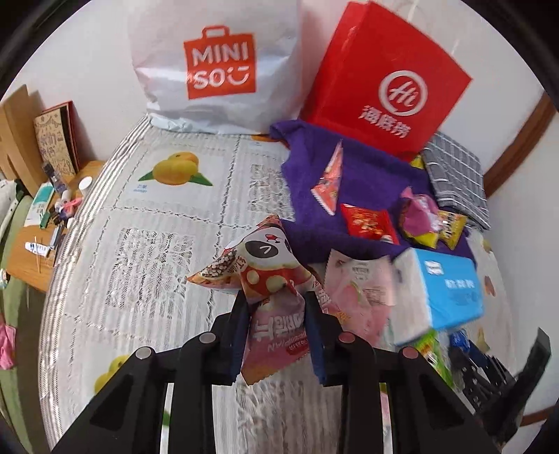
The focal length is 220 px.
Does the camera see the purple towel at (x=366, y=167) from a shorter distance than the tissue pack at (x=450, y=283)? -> No
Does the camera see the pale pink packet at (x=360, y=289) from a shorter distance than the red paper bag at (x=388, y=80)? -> Yes
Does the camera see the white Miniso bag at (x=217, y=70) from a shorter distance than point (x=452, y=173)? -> Yes
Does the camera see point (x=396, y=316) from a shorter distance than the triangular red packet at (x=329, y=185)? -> Yes
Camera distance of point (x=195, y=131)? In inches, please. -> Roughly 11.0in from the viewpoint.
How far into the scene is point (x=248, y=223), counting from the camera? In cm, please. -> Somewhere near 21.6cm.
